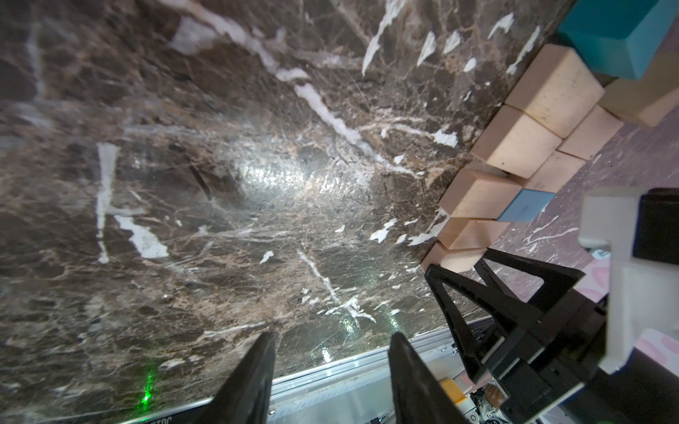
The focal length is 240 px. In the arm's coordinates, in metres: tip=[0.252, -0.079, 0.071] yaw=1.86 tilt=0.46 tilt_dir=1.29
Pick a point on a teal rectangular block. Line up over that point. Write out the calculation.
Teal rectangular block: at (611, 27)
Spot straight below the gripper: (291, 237)
Offset right in the image ≈ 0.146 m
Offset up in the image ≈ 0.090 m
Image right, in the arm's axes = (cos(yaw), sin(yaw)) = (cos(1.86), sin(1.86)) = (-0.285, 0.958)
Image up, in the arm's axes = (-sin(yaw), cos(yaw)) = (-0.958, -0.285)
Move = offset right · image right + offset up · image up = 0.146 · (-0.285, 0.958) + 0.090 · (-0.958, -0.285) = (-0.128, 0.114) m
Target = tip + move = (0.252, -0.079) + (-0.128, 0.114) = (0.124, 0.035) m
Length of the move = √((-0.128)² + 0.114²) = 0.171 m
Lined up to begin with (within 0.02 m)? 0.171 ≥ 0.02, so no
